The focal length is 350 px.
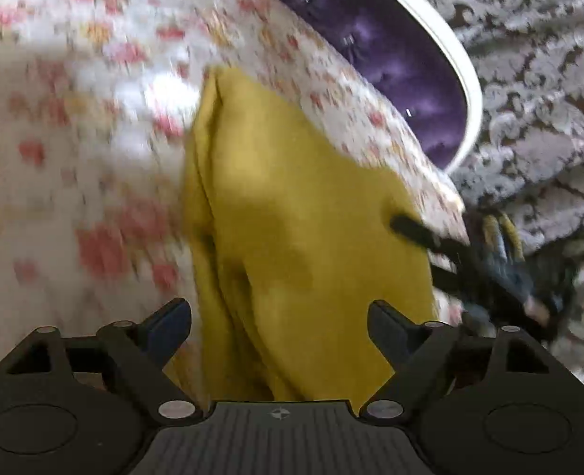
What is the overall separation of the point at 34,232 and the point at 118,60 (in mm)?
122

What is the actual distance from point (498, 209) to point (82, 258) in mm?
878

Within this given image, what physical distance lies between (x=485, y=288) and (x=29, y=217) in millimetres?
273

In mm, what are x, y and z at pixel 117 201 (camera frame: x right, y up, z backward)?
(-69, 14, -127)

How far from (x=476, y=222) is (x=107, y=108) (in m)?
0.759

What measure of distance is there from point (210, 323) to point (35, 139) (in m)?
0.103

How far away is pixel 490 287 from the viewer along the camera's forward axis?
23.0cm

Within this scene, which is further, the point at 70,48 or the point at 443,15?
the point at 443,15

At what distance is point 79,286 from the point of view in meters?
0.097

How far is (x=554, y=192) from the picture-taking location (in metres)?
0.670

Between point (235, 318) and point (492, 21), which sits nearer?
point (235, 318)

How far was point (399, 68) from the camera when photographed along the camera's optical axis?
0.480m

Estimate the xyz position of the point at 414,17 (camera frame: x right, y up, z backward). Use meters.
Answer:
(0.189, 0.331, -0.436)

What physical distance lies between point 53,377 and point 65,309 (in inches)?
1.33

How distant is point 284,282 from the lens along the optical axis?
0.527ft

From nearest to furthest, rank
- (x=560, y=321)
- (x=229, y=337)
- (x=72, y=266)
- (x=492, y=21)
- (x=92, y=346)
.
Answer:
1. (x=92, y=346)
2. (x=72, y=266)
3. (x=229, y=337)
4. (x=560, y=321)
5. (x=492, y=21)

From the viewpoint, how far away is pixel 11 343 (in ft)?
0.235

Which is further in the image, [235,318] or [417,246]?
[417,246]

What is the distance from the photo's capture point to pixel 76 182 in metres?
0.115

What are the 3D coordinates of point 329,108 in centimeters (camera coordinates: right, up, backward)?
(4.2, 14.2, -36.9)

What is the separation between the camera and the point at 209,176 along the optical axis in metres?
0.173

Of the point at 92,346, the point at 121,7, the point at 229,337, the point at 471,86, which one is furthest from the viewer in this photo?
the point at 471,86

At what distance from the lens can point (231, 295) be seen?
144 mm
